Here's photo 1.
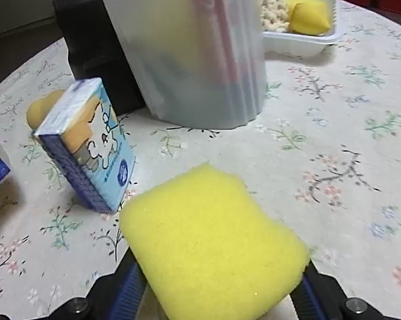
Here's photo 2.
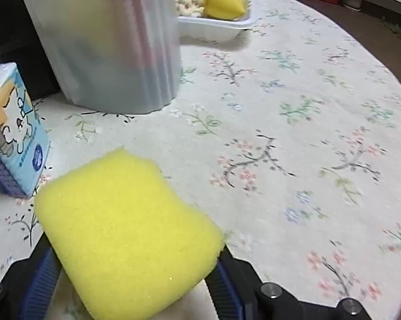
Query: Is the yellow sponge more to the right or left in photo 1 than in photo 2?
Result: right
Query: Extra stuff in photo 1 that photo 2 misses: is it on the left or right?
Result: left
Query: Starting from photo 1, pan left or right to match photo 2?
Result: right
